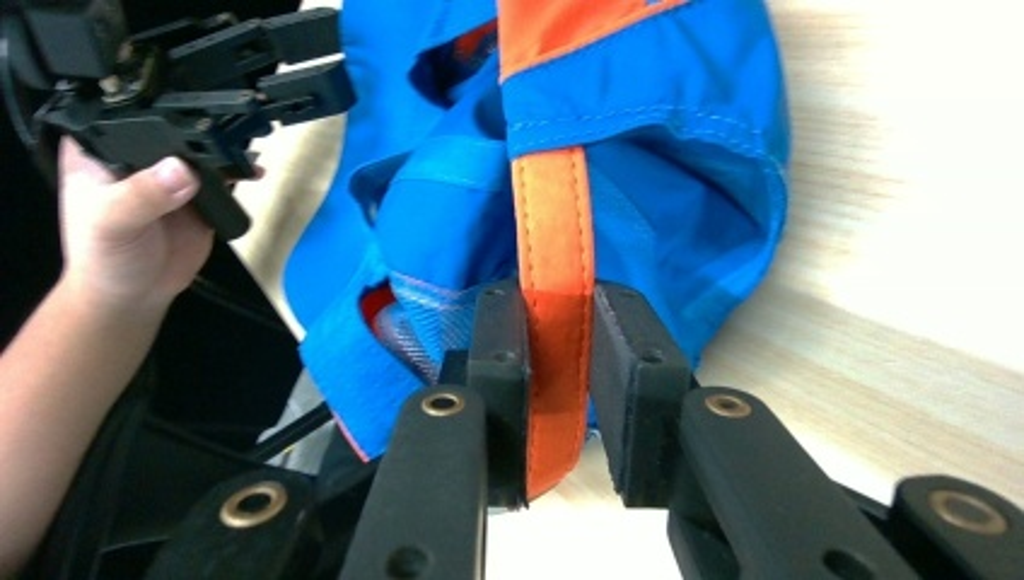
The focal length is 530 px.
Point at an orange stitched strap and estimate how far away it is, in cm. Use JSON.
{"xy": [551, 187], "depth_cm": 10.4}
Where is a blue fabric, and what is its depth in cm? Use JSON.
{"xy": [670, 105], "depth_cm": 11.4}
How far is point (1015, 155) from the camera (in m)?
0.097
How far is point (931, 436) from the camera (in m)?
0.097
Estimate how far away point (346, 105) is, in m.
0.247
